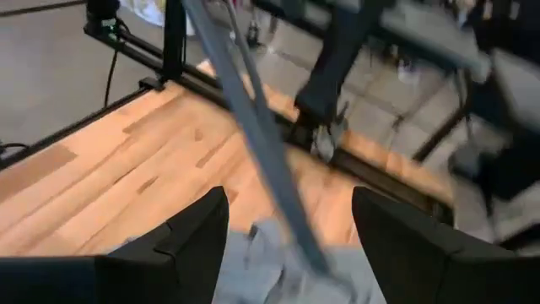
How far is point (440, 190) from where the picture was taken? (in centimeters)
67.1 cm

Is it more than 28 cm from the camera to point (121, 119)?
Yes

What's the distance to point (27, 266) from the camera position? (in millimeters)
35 mm

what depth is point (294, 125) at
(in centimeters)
67.0 cm

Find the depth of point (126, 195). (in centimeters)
44.7 cm

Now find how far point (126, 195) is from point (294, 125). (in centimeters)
39.6 cm

